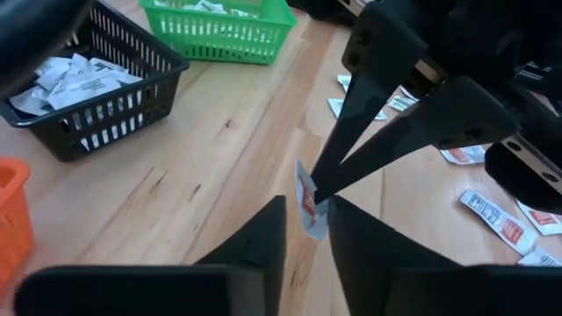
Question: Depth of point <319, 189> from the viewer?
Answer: 137 mm

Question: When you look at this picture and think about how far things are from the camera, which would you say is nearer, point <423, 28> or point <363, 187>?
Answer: point <423, 28>

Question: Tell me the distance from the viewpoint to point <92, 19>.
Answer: 262 mm

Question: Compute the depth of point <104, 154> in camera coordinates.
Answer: 209 mm

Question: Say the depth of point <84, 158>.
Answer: 203 mm

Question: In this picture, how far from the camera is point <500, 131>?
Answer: 106 mm

